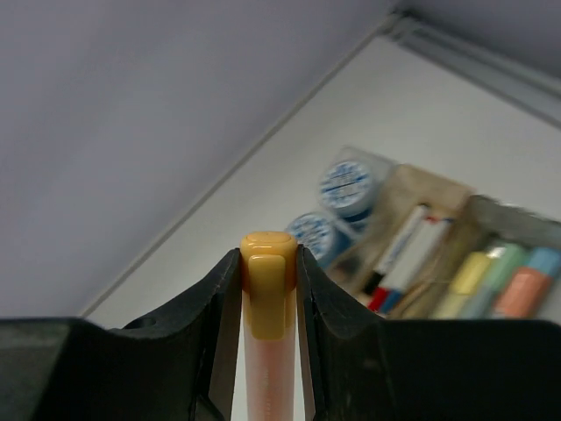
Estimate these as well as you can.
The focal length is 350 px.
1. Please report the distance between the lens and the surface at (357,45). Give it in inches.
22.6
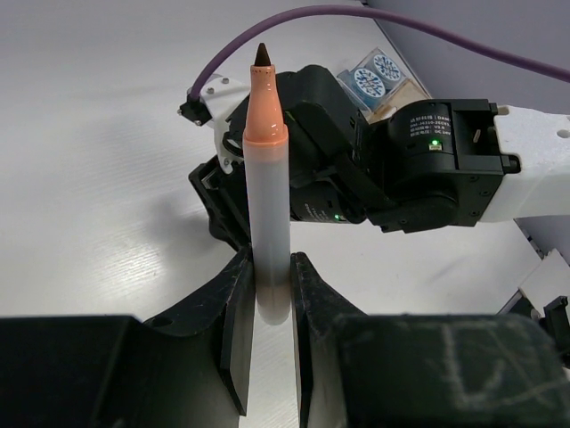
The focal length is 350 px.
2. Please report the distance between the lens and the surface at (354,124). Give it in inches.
9.0
